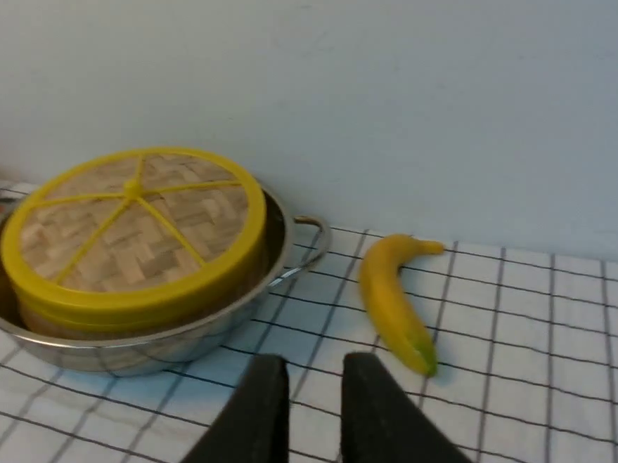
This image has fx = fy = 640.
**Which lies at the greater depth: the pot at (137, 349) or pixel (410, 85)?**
Pixel (410, 85).

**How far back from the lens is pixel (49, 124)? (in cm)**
73.2 cm.

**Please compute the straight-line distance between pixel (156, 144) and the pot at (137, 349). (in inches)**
12.2 in.

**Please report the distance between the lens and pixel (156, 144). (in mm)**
711 mm.

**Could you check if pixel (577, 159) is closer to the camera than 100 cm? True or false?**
True.

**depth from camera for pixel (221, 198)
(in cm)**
56.7 cm.

